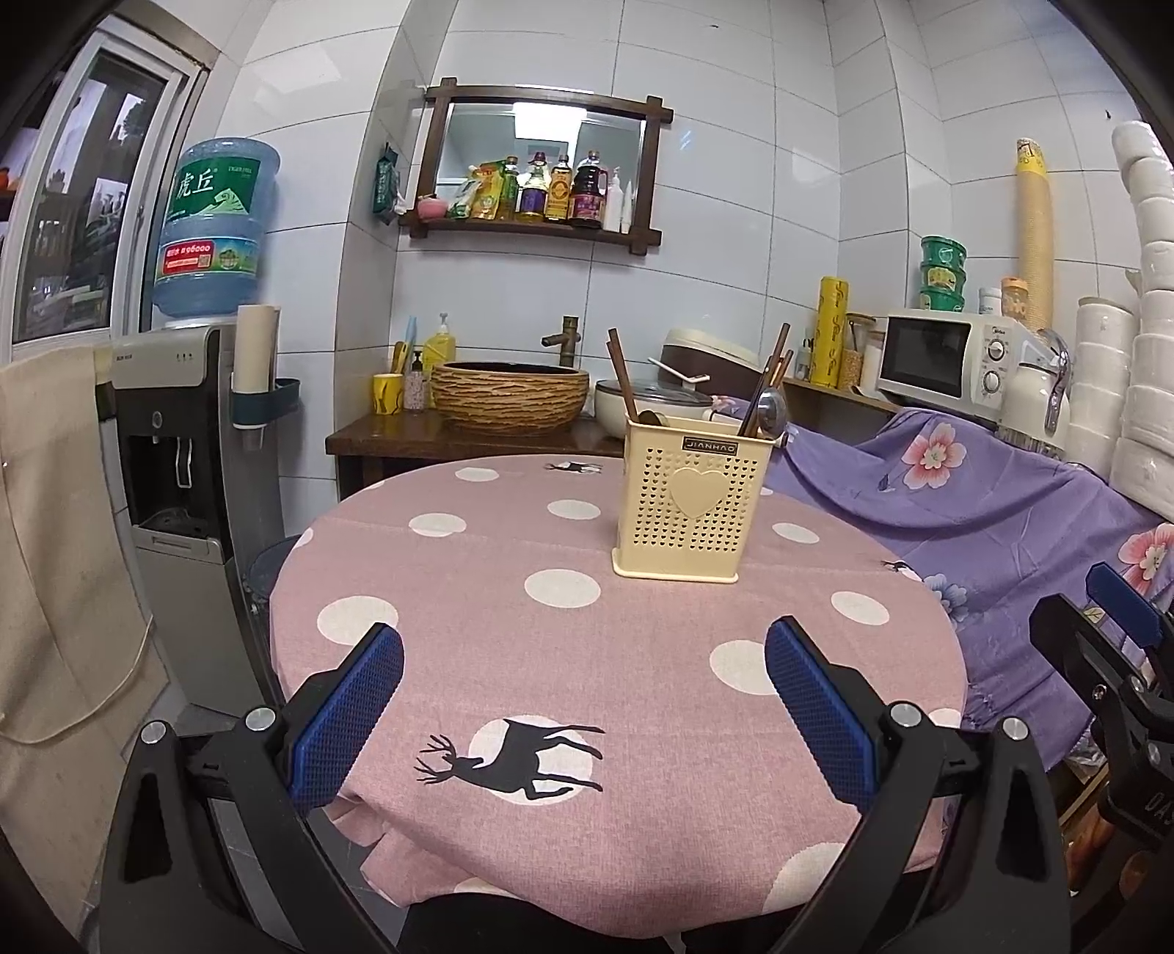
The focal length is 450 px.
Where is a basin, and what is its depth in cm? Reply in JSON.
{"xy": [483, 395], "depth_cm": 90.7}
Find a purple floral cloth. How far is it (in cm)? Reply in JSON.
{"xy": [943, 494], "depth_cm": 67.7}
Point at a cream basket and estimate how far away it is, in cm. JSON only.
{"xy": [690, 475], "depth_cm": 40.9}
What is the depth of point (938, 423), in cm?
74.9
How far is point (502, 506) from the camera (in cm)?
59.4
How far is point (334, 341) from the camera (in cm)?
84.1
